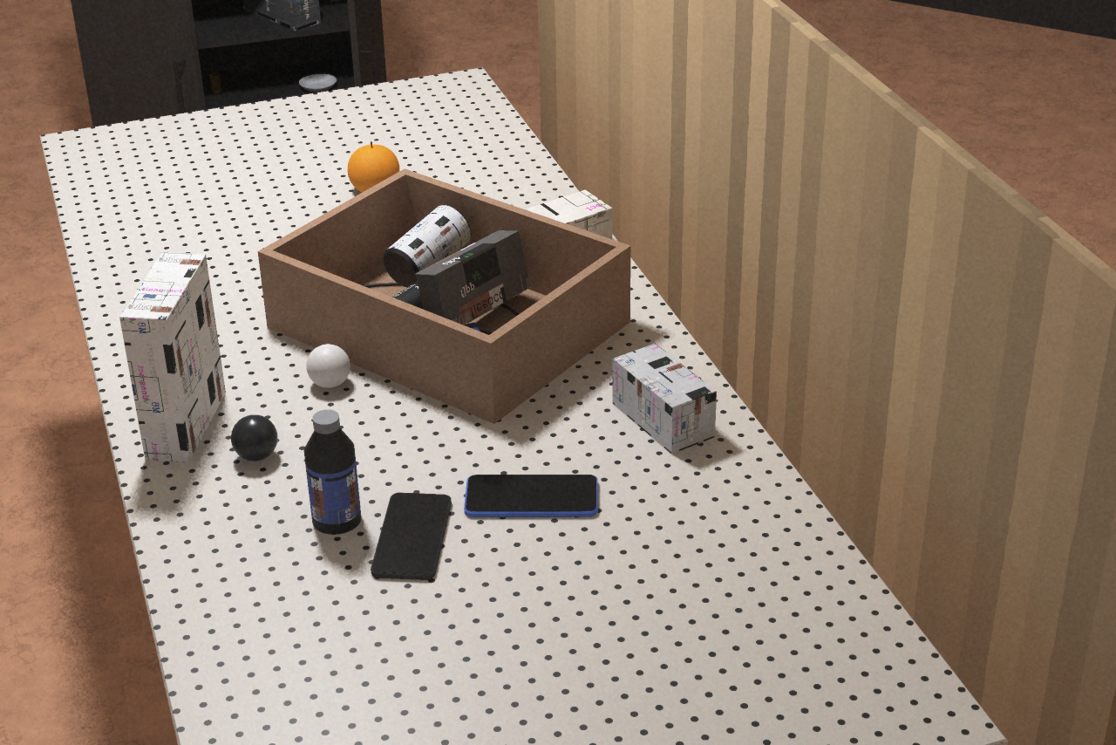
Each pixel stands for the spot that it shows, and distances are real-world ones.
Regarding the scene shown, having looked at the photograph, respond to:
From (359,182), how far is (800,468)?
2.709ft

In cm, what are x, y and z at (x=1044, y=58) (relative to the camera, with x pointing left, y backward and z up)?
(-132.8, -480.9, 85.9)

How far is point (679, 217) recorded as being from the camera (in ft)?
8.73

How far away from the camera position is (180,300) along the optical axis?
209.5 centimetres

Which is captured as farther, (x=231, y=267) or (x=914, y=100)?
(x=914, y=100)

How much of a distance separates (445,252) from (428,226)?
4.3cm

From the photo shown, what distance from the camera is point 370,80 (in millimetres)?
3962

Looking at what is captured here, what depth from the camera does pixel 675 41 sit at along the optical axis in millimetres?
2539

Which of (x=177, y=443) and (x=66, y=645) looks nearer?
(x=177, y=443)

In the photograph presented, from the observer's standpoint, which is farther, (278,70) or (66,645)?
(278,70)

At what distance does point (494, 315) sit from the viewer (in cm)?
243.5

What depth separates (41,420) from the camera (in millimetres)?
3424

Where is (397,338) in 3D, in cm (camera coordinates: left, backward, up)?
(20.7, -226.2, 4.3)

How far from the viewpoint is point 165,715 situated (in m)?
2.74

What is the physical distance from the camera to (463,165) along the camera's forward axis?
283.1 cm

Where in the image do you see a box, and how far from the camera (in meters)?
(664, 398), 2.137 meters

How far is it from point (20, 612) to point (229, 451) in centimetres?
96.4

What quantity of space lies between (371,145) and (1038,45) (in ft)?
9.06
